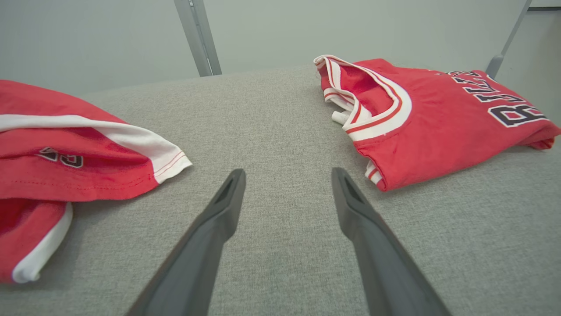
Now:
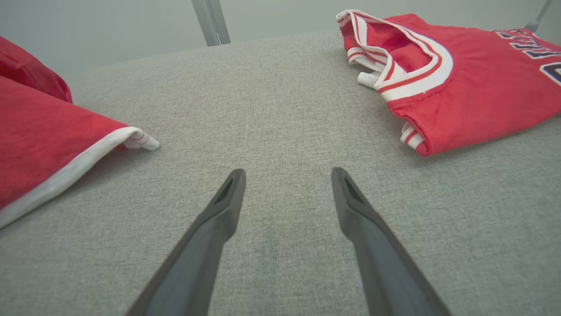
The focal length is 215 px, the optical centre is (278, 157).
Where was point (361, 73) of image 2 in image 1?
[334, 112]
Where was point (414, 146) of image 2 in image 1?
[375, 182]
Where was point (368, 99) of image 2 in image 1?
[340, 136]
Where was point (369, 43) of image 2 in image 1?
[342, 85]
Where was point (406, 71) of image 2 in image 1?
[371, 113]
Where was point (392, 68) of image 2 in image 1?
[358, 111]
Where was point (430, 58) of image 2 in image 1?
[392, 101]
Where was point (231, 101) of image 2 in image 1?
[217, 135]
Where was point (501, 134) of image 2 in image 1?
[452, 171]
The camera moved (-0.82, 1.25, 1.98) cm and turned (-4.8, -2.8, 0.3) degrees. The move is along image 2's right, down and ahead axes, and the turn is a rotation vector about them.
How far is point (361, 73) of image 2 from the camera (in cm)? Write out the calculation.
Same point in image 1: (334, 112)
Lens distortion: small
Corrected for the turn = (334, 112) rotated by (4.8, 2.8, -0.3) degrees = (346, 92)
Shift in y = 92 - 73 = 19 px
Pixels from centre = 92 - 157 = -65 px
Depth = (focal length · move down - pixels from centre · move ahead) / shift = (215 · 1.25 - (-65) · 1.98) / 19 = (268.75 - (-128.7)) / 19 = 397.45 / 19 = 20.9 cm
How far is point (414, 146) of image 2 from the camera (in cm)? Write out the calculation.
Same point in image 1: (375, 182)
Lens distortion: small
Corrected for the turn = (375, 182) rotated by (4.8, 2.8, -0.3) degrees = (387, 164)
Shift in x = 387 - 414 = -27 px
Pixels from centre = 387 - 278 = 109 px
Depth = (focal length · move right - pixels from centre · move ahead) / shift = (215 · (-0.82) - 109 · 1.98) / (-27) = (-176.3 - 215.82) / (-27) = -392.12 / (-27) = 14.5 cm
